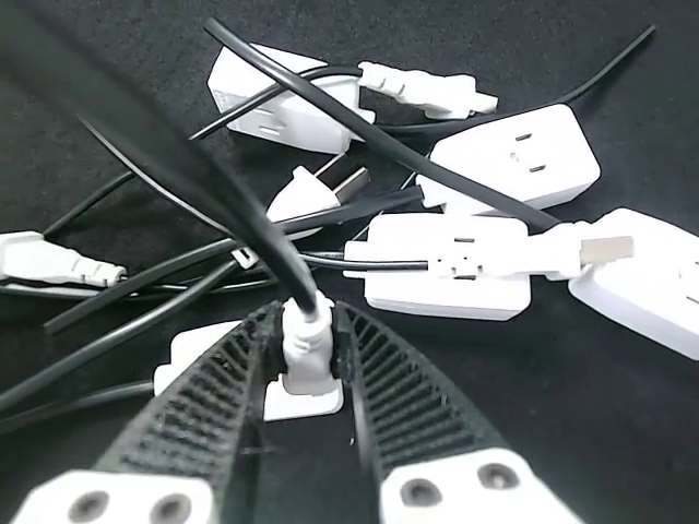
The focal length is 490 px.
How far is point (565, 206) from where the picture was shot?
0.174m

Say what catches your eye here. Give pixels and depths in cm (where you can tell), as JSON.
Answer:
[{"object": "loose plug", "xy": [323, 190], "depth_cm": 16.6}, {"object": "white outlet block", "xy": [285, 400]}, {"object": "white two-prong plug", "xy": [306, 346], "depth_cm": 11.8}]

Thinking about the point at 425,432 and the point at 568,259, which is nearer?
the point at 425,432

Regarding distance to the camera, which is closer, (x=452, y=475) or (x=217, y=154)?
(x=452, y=475)

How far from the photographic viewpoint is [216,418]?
9.0 cm

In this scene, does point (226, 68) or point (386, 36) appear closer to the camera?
point (226, 68)

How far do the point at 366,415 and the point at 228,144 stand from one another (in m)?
0.129

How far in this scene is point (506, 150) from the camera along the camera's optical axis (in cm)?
16.3

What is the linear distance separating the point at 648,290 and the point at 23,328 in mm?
199

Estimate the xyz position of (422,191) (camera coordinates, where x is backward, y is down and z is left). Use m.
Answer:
(-0.166, -0.021, -0.026)

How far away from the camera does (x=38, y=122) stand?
19.7cm

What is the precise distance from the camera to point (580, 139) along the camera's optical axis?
0.161 meters

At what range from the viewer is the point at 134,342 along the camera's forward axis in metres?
0.166

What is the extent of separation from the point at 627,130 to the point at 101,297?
193 millimetres

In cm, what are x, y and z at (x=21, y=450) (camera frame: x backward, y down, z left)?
(-15.7, 6.2, 10.2)

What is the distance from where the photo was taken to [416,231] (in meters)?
0.156

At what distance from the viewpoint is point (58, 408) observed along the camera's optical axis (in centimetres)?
16.0

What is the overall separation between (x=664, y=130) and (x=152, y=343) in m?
0.196
